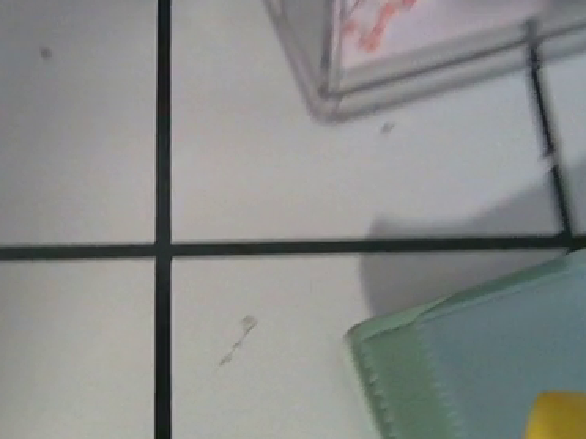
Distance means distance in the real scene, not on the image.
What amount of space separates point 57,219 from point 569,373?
0.411ft

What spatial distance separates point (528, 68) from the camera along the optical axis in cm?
17.6

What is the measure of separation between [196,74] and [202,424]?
0.290 ft

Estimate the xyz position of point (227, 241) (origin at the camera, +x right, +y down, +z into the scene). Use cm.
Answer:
(-1.6, 0.5, 15.2)

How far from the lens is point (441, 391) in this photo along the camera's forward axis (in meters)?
0.148

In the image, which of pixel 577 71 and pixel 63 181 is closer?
pixel 63 181

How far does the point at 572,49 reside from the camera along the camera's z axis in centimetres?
17.9

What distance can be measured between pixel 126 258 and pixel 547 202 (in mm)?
105

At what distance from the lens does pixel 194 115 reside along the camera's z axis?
6.32 inches

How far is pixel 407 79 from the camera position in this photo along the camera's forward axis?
17.0 centimetres

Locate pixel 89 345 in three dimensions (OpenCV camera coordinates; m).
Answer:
(-0.047, 0.029, 0.141)

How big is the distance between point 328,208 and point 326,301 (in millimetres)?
23

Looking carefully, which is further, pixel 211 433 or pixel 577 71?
pixel 577 71

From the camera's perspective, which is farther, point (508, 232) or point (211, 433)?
point (508, 232)

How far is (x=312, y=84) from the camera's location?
163mm

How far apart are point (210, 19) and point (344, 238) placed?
0.232 ft

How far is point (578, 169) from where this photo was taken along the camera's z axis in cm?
16.9

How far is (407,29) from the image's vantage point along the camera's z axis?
15.3 centimetres

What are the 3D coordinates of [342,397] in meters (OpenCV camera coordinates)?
(0.011, 0.040, 0.145)

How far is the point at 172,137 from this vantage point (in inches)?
6.22

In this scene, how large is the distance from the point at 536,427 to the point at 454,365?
0.050 meters
